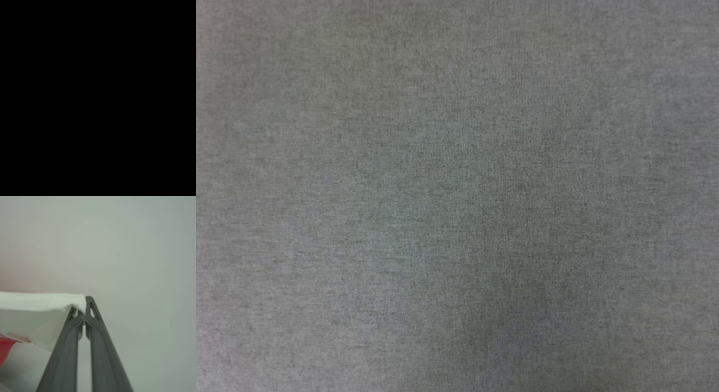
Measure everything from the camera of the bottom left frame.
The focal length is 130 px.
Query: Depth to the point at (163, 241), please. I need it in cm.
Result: Approx. 21.7 centimeters.
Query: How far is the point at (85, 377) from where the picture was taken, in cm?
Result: Approx. 35.2 centimeters.
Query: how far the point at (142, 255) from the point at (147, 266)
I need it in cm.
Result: Approx. 2.0 centimeters.
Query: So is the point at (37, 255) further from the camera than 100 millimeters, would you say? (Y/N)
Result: Y.
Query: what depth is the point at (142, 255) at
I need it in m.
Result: Approx. 0.227 meters.
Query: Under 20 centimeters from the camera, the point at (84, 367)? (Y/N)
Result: N.
